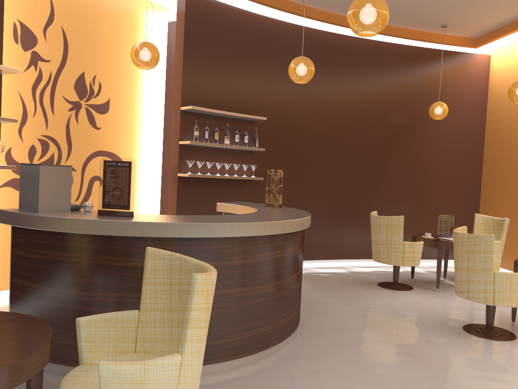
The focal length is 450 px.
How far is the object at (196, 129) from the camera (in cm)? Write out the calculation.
Edges: (197, 119), (195, 141)
Real span ~ 29.4 cm
Span in the image = sqrt((197 - 195)**2 + (141 - 119)**2) = 22 px
Depth = focal length * real span / span in the image = 450 * 29.4 / 22 = 601.4 cm
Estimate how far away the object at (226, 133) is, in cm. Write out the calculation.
Edges: (228, 123), (226, 144)
Real span ~ 29.6 cm
Span in the image = sqrt((228 - 226)**2 + (144 - 123)**2) = 21 px
Depth = focal length * real span / span in the image = 450 * 29.6 / 21 = 634.3 cm
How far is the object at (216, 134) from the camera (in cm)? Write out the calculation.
Edges: (216, 123), (215, 143)
Real span ~ 28.0 cm
Span in the image = sqrt((216 - 215)**2 + (143 - 123)**2) = 20 px
Depth = focal length * real span / span in the image = 450 * 28.0 / 20 = 630.0 cm
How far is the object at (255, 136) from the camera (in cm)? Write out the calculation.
Edges: (256, 127), (254, 147)
Real span ~ 29.4 cm
Span in the image = sqrt((256 - 254)**2 + (147 - 127)**2) = 20 px
Depth = focal length * real span / span in the image = 450 * 29.4 / 20 = 661.5 cm
